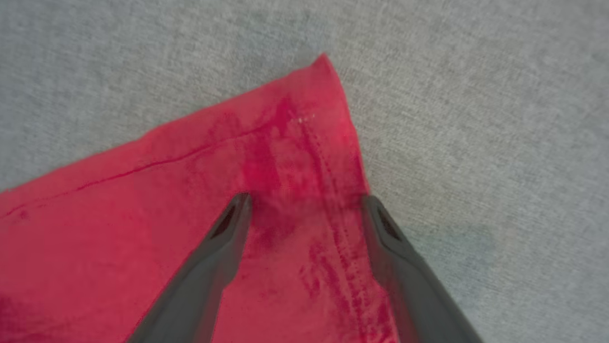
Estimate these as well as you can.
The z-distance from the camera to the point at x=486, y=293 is 12.7 centimetres.
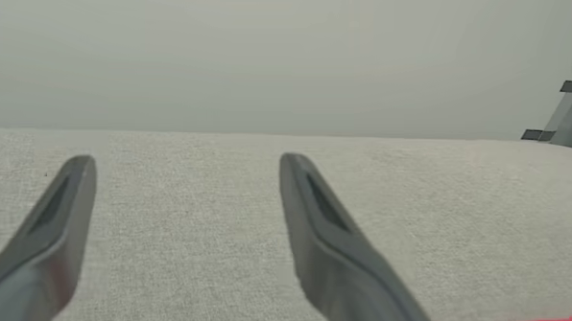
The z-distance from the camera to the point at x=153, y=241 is 29.5 centimetres.
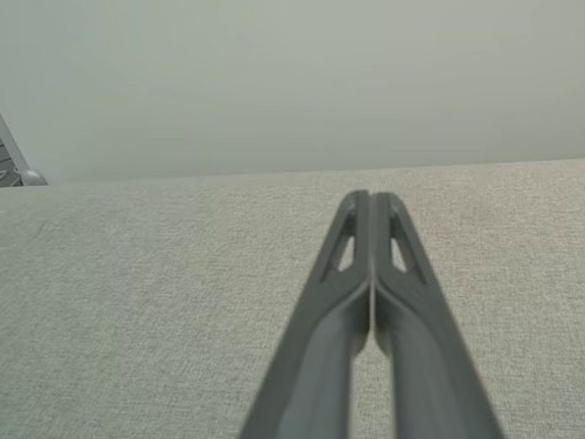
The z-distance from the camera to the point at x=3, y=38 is 78.8 centimetres.
